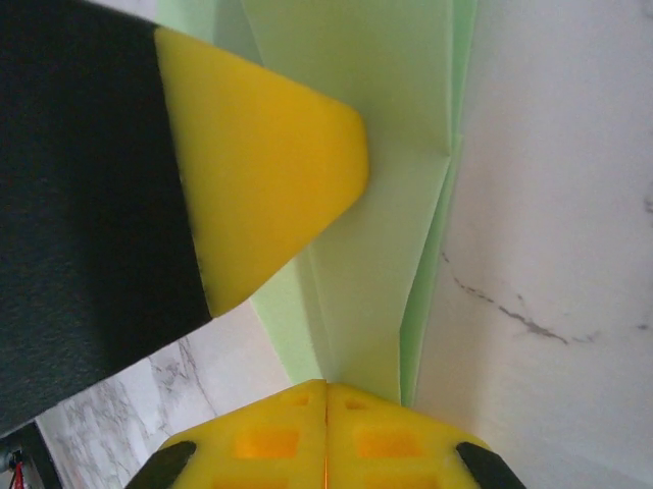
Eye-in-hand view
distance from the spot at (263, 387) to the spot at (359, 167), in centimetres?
7.2 cm
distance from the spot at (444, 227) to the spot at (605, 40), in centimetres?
3.3 cm
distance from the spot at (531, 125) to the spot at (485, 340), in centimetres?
3.5 cm
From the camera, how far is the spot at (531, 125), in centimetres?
5.8 cm
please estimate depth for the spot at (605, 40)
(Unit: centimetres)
5.1 cm
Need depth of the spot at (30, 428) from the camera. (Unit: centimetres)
35.3 cm
